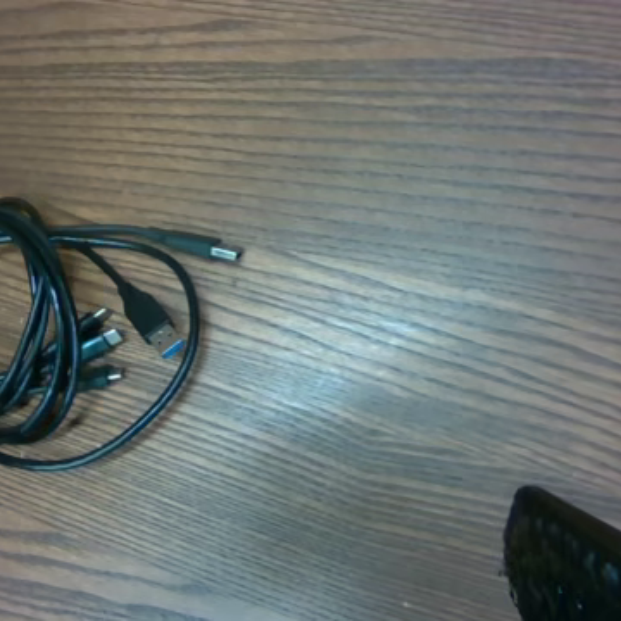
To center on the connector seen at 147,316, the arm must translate left.
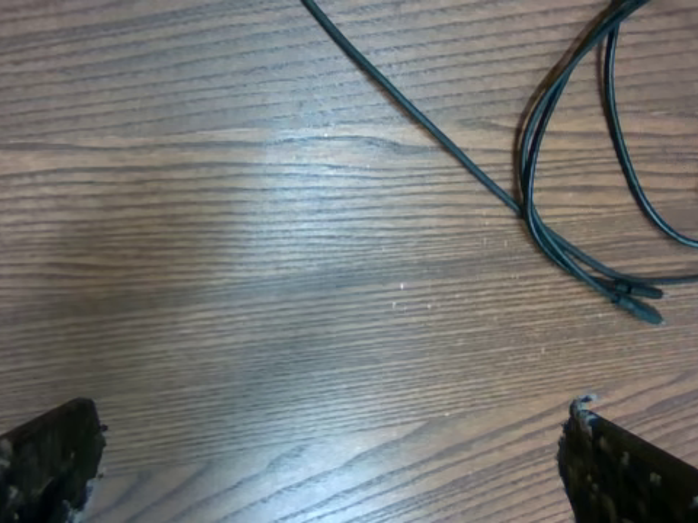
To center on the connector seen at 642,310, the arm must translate right.
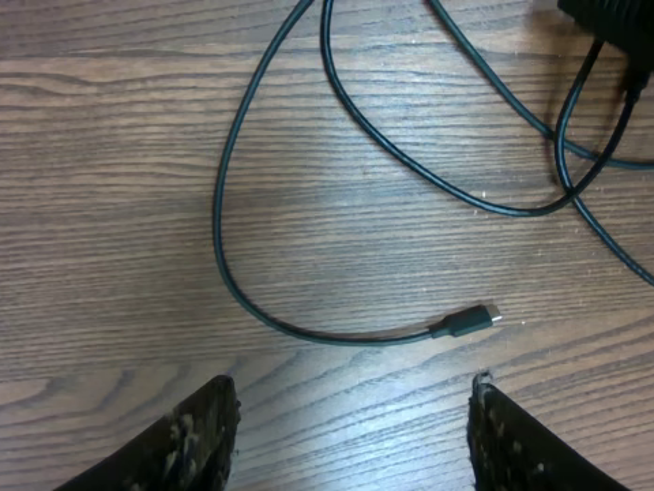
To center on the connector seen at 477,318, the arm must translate right.
